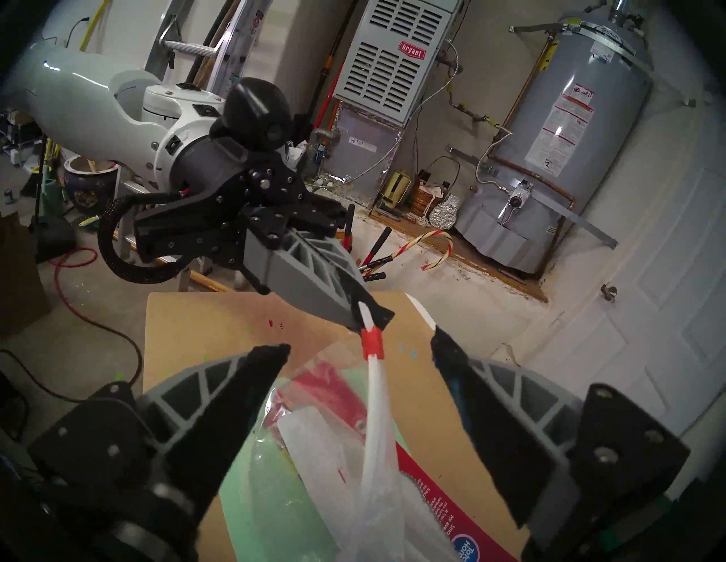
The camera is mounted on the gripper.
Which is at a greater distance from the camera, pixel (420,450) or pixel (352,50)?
Pixel (352,50) is further away.
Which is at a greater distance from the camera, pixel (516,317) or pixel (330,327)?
Pixel (516,317) is further away.
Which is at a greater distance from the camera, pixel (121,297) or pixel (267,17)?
Pixel (121,297) is further away.
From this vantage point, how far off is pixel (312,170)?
Somewhere near 155.2 centimetres.
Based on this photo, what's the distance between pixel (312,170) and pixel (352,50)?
About 64.6 centimetres apart.
